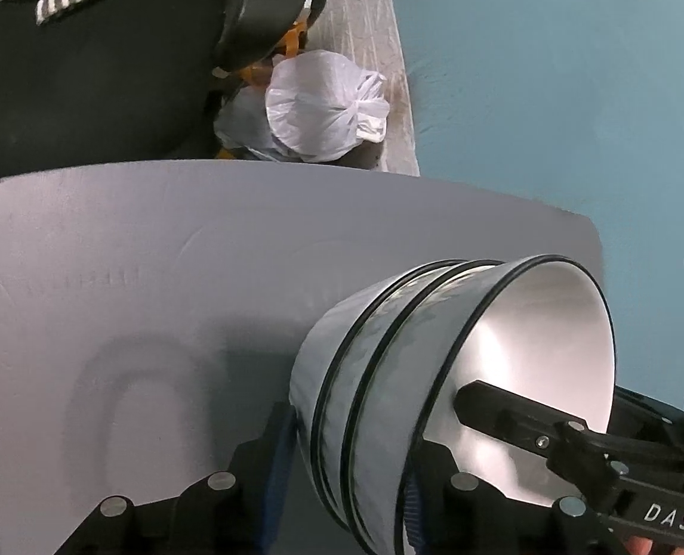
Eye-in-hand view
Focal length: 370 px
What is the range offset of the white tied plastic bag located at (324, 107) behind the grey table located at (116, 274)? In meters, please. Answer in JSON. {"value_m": 0.412}
